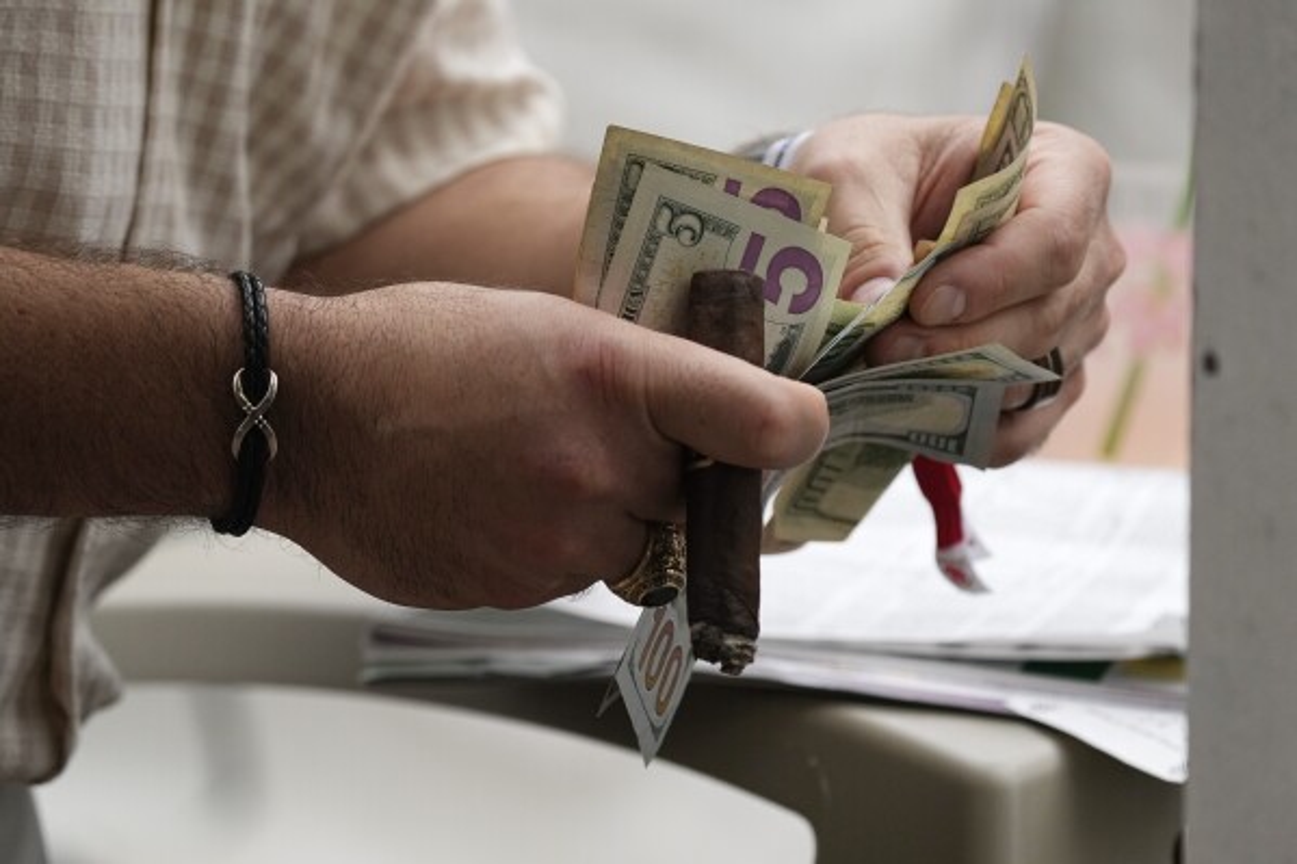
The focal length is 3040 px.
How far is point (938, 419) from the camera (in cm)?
92.4
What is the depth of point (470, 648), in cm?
112.2
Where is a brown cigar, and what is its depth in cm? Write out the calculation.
Location: (724, 488)
Endpoints: (724, 670), (728, 271)
Size in pixels = sqrt((728 - 724)^2 + (670 - 271)^2) = 399 px
Real size: about 10.3 cm
Depth = focal length * real size / size in pixels = 3040 * 10.3 / 399 = 78.5 cm
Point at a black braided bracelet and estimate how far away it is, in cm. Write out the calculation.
Location: (252, 408)
Endpoints: (241, 535), (256, 278)
Size in pixels = sqrt((256 - 241)^2 + (535 - 278)^2) = 257 px
Real size: about 6.8 cm
Depth = focal length * real size / size in pixels = 3040 * 6.8 / 257 = 80.4 cm
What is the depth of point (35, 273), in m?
0.829
